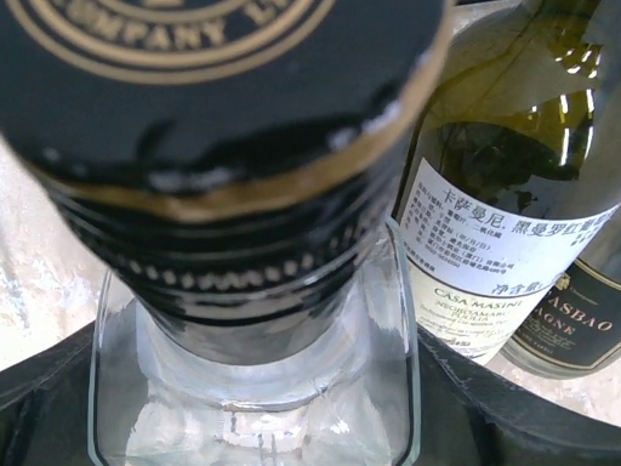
From this vantage point, how far off is point 83,324 in cm? Answer in JSON.
Answer: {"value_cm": 29.4}
Tell me the distance from the viewpoint to point 469,300. Answer in cm. Answer in JSON.
Answer: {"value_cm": 19.6}
How much distance separates the camera from point 592,192 in cm? Answer in JSON.
Answer: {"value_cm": 15.3}
distance from camera to point 564,58 in cm? Answer in JSON.
Answer: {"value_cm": 13.9}
Pick the nearer of point 443,92 and point 84,287. Answer in JSON.
Answer: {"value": "point 443,92"}
